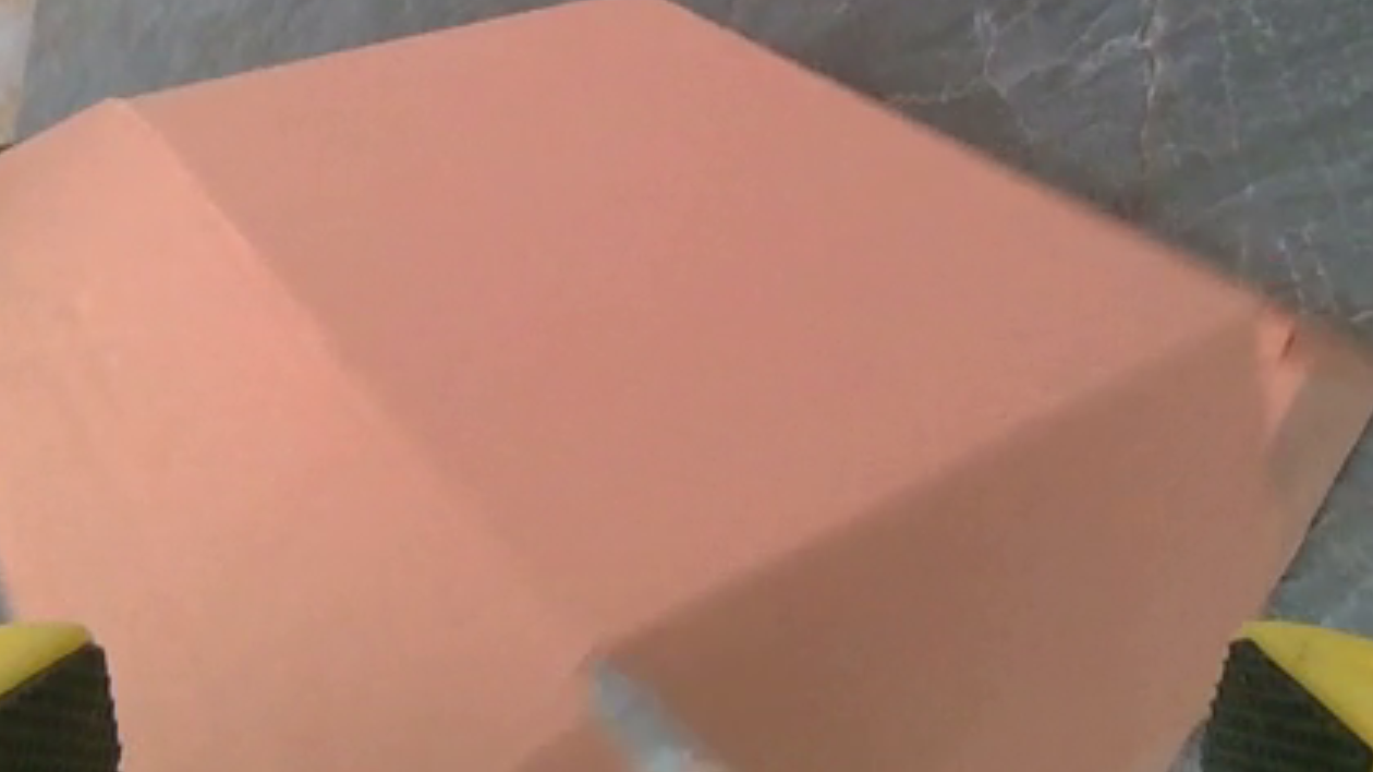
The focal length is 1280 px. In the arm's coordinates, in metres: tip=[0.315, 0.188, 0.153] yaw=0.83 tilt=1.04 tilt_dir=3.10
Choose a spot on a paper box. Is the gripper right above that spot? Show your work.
Paper box: at (403, 381)
Spot straight below the gripper: (1361, 613)
Gap right in the image: about -0.057 m
Gap up in the image: about 0.028 m
Image right, in the arm's axes = (cos(yaw), sin(yaw)) = (cos(0.83), sin(0.83)) = (0.675, 0.738)
Image up, in the arm's axes = (-sin(yaw), cos(yaw)) = (-0.738, 0.675)
Move = gap right * image right + gap up * image up = -0.057 * (0.675, 0.738) + 0.028 * (-0.738, 0.675) = (-0.059, -0.023) m
New position = tip + move = (0.315, 0.188) + (-0.059, -0.023) = (0.256, 0.165) m
Length of the move = sqrt((-0.059)^2 + (-0.023)^2) = 0.063 m
Lined up (within 0.02 m)? 0.063 >= 0.02, so no
